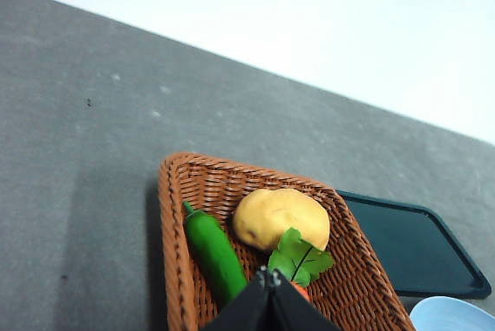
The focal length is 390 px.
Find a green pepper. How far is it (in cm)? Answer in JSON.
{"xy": [215, 256], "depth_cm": 31.3}
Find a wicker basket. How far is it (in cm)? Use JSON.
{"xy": [353, 293], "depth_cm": 35.7}
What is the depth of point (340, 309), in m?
0.356
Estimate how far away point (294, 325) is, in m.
0.092
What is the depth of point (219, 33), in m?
0.722
